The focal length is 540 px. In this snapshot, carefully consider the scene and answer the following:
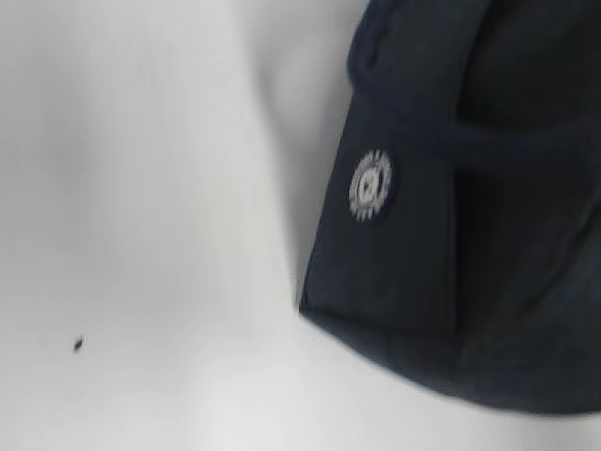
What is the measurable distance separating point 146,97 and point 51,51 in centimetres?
6.6

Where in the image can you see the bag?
[496, 192]

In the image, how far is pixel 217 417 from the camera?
13.29 inches

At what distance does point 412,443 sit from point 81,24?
1.175 ft

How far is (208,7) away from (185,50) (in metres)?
0.039

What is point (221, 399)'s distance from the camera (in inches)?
13.40

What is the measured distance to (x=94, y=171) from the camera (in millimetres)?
348

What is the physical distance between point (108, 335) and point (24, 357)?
47mm

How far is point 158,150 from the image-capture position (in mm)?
360

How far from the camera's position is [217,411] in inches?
13.32

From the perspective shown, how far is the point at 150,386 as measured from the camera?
33.2cm

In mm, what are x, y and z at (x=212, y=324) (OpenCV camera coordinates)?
(-56, 64, 348)

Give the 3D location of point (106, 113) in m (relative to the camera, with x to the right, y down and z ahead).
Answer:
(-0.128, -0.074, 0.356)

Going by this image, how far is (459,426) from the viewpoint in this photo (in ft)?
1.231

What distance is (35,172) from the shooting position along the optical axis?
0.339 metres
